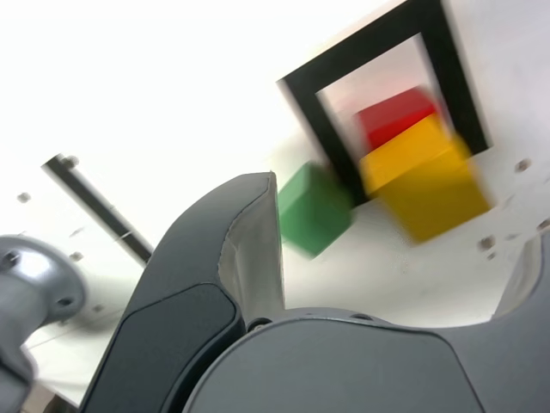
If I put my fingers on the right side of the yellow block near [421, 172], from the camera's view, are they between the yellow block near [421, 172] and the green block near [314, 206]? no
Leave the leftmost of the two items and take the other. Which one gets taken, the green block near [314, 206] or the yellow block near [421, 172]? the yellow block
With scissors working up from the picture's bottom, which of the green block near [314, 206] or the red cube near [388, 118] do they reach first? the green block
